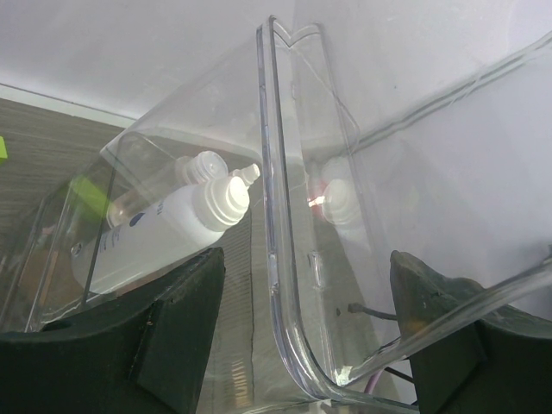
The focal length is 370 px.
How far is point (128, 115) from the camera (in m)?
0.556
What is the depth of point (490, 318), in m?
0.076
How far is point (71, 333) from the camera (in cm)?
6.3
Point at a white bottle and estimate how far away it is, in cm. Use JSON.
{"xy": [185, 222], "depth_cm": 24.4}
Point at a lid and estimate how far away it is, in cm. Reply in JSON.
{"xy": [221, 200], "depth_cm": 23.9}
